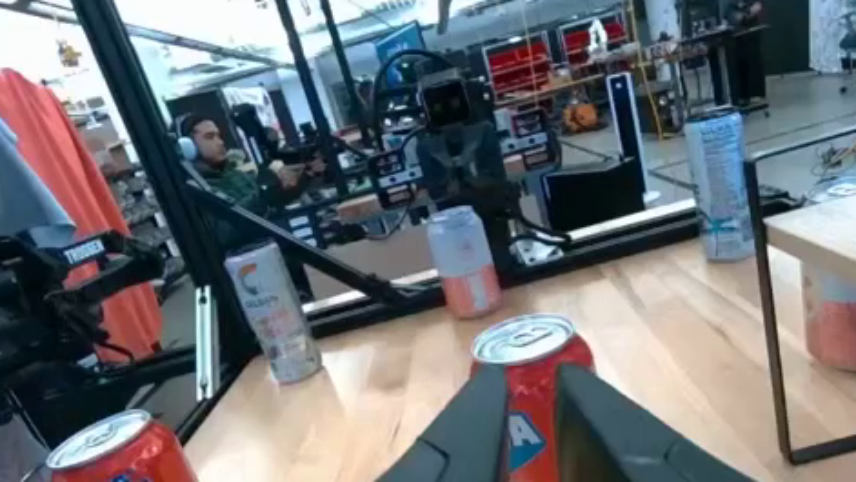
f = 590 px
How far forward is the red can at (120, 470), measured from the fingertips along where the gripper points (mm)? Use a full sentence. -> Looking down the gripper's axis, the fingertips are behind the red can at (120, 470) by 162 mm.
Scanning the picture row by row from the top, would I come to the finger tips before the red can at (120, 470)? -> Yes.
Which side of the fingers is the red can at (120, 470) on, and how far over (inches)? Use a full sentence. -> Centering the tool tip on the red can at (120, 470) calls for a sideways translation of 7.8 in to the left.
